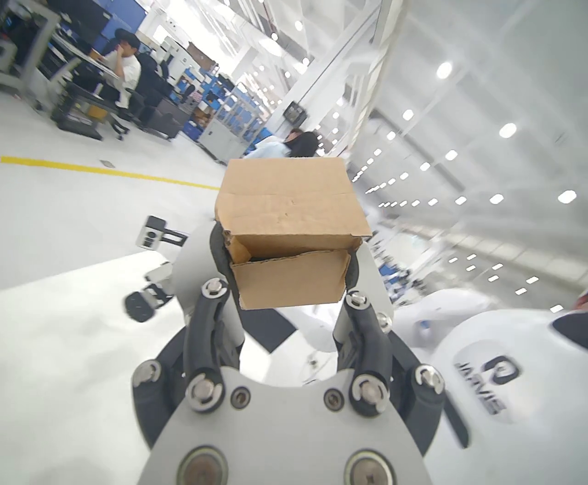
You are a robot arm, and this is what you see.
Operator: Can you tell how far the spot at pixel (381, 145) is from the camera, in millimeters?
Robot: I'd estimate 7924 millimeters.
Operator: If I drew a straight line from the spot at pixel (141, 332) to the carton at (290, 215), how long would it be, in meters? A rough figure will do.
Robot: Close to 0.62 meters.
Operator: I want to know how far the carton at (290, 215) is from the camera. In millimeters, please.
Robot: Roughly 113 millimeters from the viewpoint.
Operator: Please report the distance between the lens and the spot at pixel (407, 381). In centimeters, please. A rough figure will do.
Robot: It's roughly 7 centimeters from the lens.
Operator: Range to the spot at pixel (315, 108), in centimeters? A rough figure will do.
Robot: Looks like 635 centimeters.
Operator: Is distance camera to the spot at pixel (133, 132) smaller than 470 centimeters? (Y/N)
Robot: Y
